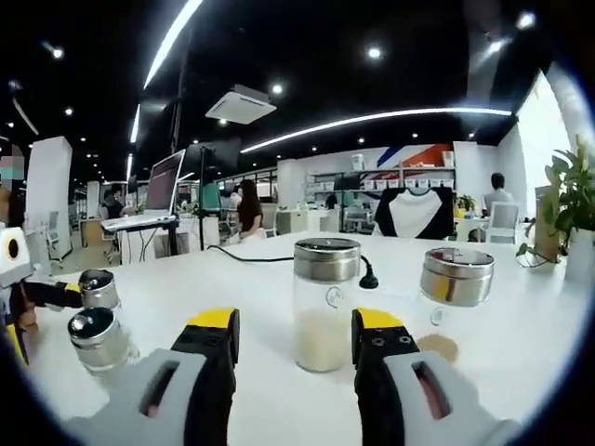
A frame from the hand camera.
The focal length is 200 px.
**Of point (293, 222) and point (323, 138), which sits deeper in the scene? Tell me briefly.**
Point (323, 138) is the farther one.

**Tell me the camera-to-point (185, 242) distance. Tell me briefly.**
Roughly 6.0 ft.

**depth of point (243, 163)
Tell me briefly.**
Roughly 18.3 ft from the viewpoint.

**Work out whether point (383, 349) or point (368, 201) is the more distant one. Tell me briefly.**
Point (368, 201).

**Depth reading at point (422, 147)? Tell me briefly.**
It's roughly 13.1 ft from the lens.

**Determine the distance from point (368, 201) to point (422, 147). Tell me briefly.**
About 6.9 ft, straight-line.

